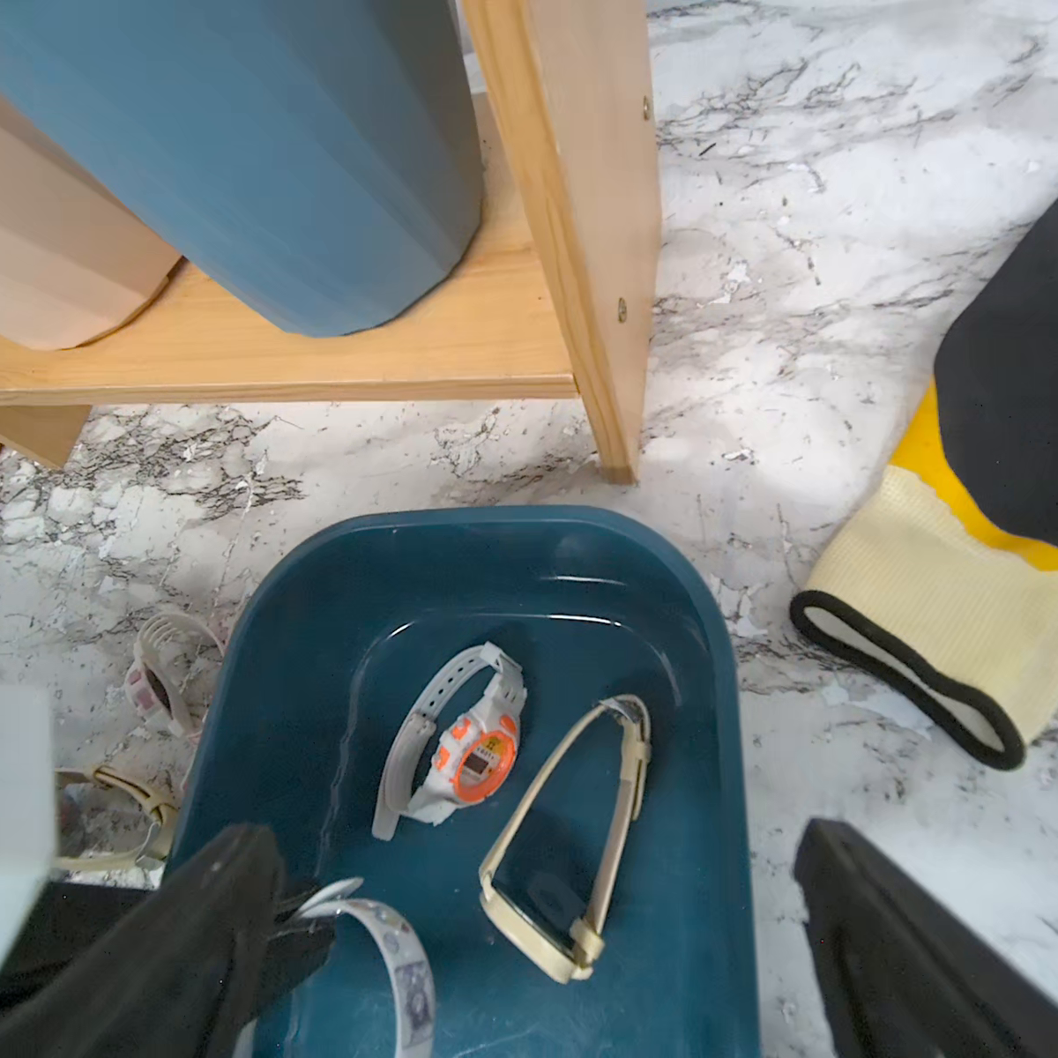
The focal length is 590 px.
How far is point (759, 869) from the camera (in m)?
0.192
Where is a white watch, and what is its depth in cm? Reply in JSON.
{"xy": [474, 755], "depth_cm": 20.2}
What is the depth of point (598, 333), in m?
0.175
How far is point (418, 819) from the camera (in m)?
0.222
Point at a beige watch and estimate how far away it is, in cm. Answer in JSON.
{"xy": [569, 964], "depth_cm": 17.5}
